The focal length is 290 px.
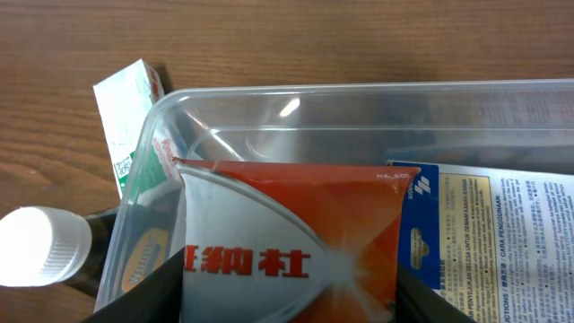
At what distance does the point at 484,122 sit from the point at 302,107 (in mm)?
91

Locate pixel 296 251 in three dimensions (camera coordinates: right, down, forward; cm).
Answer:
(0.3, 2.3, 7.2)

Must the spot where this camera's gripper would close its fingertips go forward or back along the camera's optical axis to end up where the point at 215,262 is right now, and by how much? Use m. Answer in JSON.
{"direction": "back", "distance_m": 0.023}

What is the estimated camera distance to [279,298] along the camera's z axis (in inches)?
2.75

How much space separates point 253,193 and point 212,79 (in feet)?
0.69

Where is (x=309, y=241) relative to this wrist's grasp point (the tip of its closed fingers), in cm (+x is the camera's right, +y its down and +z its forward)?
(0.7, -1.5, -2.2)

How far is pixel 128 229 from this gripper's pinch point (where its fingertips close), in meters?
0.07

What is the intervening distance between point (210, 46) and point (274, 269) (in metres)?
0.25

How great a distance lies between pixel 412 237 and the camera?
0.532ft

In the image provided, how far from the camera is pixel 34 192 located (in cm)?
25.0

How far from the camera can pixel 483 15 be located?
0.24 metres

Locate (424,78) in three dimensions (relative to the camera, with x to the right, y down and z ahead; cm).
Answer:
(11.1, -6.4, 22.8)

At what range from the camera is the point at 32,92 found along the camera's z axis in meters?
0.29

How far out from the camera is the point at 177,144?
0.465ft

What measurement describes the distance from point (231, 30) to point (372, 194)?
0.25m

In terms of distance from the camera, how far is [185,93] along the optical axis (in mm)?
135

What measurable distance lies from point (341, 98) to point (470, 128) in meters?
0.07

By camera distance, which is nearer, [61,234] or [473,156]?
[61,234]

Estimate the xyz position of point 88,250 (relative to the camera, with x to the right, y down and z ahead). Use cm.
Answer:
(-8.4, 3.9, 12.4)

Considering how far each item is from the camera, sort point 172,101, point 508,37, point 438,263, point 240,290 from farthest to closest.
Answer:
point 508,37, point 438,263, point 172,101, point 240,290

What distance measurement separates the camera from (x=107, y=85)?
0.791ft

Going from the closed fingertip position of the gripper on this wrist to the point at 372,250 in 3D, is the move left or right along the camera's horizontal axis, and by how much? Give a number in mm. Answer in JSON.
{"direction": "right", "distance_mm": 22}

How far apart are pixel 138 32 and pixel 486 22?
32.2cm

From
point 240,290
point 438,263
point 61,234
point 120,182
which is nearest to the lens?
point 240,290

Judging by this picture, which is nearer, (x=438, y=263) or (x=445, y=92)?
(x=445, y=92)

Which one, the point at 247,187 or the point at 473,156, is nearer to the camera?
the point at 247,187

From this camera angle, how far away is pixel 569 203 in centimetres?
15.7
